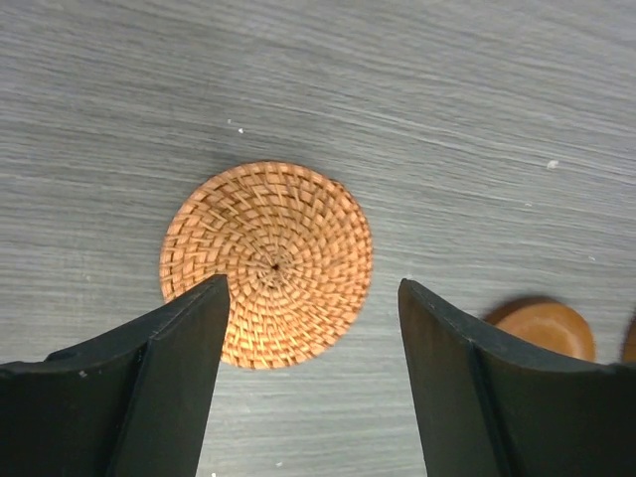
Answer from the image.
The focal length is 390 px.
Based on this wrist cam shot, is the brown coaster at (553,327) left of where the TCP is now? No.
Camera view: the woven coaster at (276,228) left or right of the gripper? Left.
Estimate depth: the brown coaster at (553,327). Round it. 10 inches.
